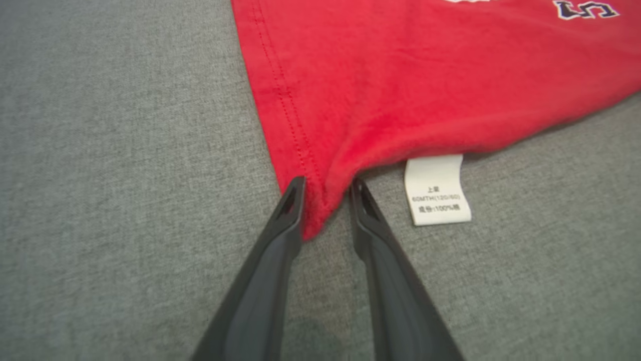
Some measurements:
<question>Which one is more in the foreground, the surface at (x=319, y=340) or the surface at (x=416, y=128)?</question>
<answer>the surface at (x=319, y=340)</answer>
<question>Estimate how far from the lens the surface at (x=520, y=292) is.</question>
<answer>9.1 centimetres</answer>
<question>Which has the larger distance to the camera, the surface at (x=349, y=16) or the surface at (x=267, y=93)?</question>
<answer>the surface at (x=349, y=16)</answer>
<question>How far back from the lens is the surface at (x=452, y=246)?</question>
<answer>9.6 centimetres</answer>
